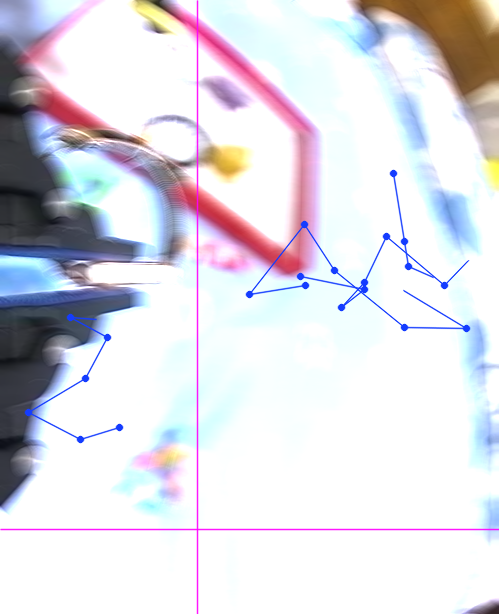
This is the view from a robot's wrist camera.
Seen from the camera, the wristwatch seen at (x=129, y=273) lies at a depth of 4.5in.
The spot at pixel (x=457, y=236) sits 33.5in from the camera.
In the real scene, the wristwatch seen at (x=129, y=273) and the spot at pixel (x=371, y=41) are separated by 54.8in, point to point.
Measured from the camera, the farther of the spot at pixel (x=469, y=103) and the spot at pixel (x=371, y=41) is the spot at pixel (x=469, y=103).
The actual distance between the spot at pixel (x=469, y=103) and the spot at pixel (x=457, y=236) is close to 46.9in.
